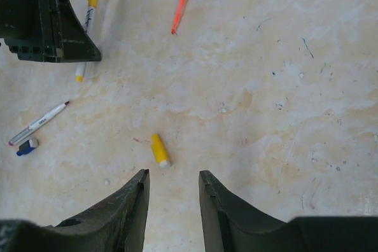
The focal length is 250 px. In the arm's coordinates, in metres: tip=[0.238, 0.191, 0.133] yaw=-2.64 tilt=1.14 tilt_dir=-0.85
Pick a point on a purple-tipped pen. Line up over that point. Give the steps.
Purple-tipped pen: at (38, 124)
Where the gripper would land: (226, 187)
Error right in the image ≈ -0.284 m
Error up in the image ≈ 0.098 m
Image right, in the arm's axes = (cos(yaw), sin(yaw)) = (cos(-2.64), sin(-2.64)) = (-0.877, -0.481)
Image up, in the arm's axes = (-sin(yaw), cos(yaw)) = (0.481, -0.877)
Move = error right × image right + error up × image up = -0.284 × (-0.877, -0.481) + 0.098 × (0.481, -0.877) = (0.296, 0.051) m
New position = tip + move = (0.238, 0.191) + (0.296, 0.051) = (0.534, 0.242) m
Length of the move = √(0.296² + 0.051²) = 0.300 m
Lined up already (within 0.02 m)? 0.300 ≥ 0.02, so no
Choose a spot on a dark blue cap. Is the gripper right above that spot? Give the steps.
Dark blue cap: at (25, 149)
Where the gripper would land: (226, 187)
Error right in the image ≈ -0.304 m
Error up in the image ≈ 0.061 m
Image right, in the arm's axes = (cos(yaw), sin(yaw)) = (cos(-2.64), sin(-2.64)) = (-0.877, -0.481)
Image up, in the arm's axes = (-sin(yaw), cos(yaw)) = (0.481, -0.877)
Move = error right × image right + error up × image up = -0.304 × (-0.877, -0.481) + 0.061 × (0.481, -0.877) = (0.296, 0.093) m
New position = tip + move = (0.238, 0.191) + (0.296, 0.093) = (0.534, 0.284) m
Length of the move = √(0.296² + 0.093²) = 0.310 m
Lined up (within 0.02 m)? 0.310 ≥ 0.02, so no
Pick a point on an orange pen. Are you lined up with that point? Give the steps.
Orange pen: at (179, 11)
Where the gripper would land: (226, 187)
Error right in the image ≈ -0.046 m
Error up in the image ≈ 0.213 m
Image right, in the arm's axes = (cos(yaw), sin(yaw)) = (cos(-2.64), sin(-2.64)) = (-0.877, -0.481)
Image up, in the arm's axes = (-sin(yaw), cos(yaw)) = (0.481, -0.877)
Move = error right × image right + error up × image up = -0.046 × (-0.877, -0.481) + 0.213 × (0.481, -0.877) = (0.143, -0.165) m
New position = tip + move = (0.238, 0.191) + (0.143, -0.165) = (0.381, 0.026) m
Length of the move = √(0.143² + (-0.165)²) = 0.218 m
Lined up (within 0.02 m)? 0.218 ≥ 0.02, so no
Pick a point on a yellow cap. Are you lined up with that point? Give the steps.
Yellow cap: at (160, 150)
Where the gripper would land: (226, 187)
Error right in the image ≈ -0.070 m
Error up in the image ≈ 0.042 m
Image right, in the arm's axes = (cos(yaw), sin(yaw)) = (cos(-2.64), sin(-2.64)) = (-0.877, -0.481)
Image up, in the arm's axes = (-sin(yaw), cos(yaw)) = (0.481, -0.877)
Move = error right × image right + error up × image up = -0.070 × (-0.877, -0.481) + 0.042 × (0.481, -0.877) = (0.082, -0.003) m
New position = tip + move = (0.238, 0.191) + (0.082, -0.003) = (0.320, 0.188) m
Length of the move = √(0.082² + (-0.003)²) = 0.082 m
Lined up (within 0.02 m)? 0.082 ≥ 0.02, so no
